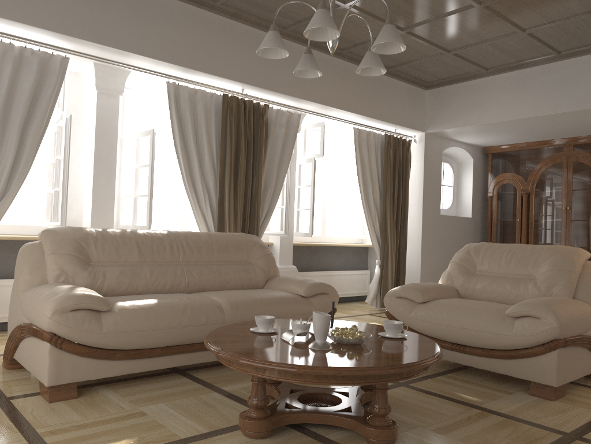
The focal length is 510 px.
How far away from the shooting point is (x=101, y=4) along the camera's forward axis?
3935 mm

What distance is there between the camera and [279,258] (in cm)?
580

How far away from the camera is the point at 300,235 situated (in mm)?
6037

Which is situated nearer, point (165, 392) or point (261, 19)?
point (165, 392)

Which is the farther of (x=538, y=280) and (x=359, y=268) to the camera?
(x=359, y=268)

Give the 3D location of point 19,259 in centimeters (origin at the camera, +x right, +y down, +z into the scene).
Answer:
(-175, 24, 326)

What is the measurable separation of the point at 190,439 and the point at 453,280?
2568 millimetres

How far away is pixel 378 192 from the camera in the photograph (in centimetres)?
635

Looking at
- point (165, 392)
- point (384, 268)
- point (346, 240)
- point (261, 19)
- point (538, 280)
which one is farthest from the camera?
point (346, 240)

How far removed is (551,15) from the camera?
449 cm

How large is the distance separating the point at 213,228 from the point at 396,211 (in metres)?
2.73

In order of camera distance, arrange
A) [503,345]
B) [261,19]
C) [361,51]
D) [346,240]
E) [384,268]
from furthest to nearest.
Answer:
[346,240] > [384,268] > [361,51] > [261,19] > [503,345]

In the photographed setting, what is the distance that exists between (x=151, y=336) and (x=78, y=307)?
1.46 ft

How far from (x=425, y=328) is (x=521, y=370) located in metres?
0.68

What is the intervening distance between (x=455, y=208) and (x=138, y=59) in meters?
5.13

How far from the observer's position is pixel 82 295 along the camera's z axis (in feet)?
8.96

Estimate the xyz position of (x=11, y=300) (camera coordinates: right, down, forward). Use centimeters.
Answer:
(-183, 50, 329)

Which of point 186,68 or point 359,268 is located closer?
point 186,68

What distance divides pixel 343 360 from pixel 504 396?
56.8 inches

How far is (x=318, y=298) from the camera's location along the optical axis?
3825 millimetres

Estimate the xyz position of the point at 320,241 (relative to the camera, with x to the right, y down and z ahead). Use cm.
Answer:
(34, 27, 688)

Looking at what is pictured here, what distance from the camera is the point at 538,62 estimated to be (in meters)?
5.57

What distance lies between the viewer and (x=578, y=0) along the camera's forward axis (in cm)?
418
